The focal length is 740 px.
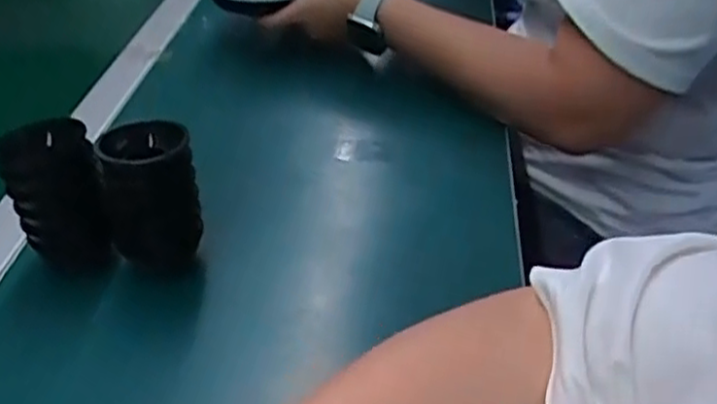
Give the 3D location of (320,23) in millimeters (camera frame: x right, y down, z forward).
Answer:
(-43, -198, 827)

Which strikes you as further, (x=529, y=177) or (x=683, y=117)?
(x=529, y=177)

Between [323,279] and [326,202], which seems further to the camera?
[323,279]

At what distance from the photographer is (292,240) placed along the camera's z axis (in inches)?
44.29

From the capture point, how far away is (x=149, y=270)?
0.506 m

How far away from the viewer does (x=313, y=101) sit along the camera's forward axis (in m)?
0.850

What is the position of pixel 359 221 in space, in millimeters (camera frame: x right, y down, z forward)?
(2, 28, 1045)

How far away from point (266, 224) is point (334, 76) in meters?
0.371

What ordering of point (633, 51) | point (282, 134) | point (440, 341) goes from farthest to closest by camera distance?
point (282, 134) → point (633, 51) → point (440, 341)

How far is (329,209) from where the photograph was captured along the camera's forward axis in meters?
1.042

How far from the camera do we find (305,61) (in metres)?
0.800

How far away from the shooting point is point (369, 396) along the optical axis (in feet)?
0.997

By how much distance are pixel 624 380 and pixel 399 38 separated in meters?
0.653

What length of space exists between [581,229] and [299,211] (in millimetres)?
414

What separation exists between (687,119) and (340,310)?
70.7 cm

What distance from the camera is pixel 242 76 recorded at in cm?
88.6

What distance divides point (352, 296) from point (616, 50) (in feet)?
2.309

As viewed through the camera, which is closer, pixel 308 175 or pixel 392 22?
pixel 392 22

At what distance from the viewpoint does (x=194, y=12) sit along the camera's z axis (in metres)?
0.852

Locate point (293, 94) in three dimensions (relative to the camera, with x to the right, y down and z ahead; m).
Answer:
(-0.075, -0.124, 0.859)

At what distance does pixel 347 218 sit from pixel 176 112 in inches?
10.88

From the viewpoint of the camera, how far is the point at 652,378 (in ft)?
0.863

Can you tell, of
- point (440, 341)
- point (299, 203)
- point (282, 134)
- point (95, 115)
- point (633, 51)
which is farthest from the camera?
point (299, 203)
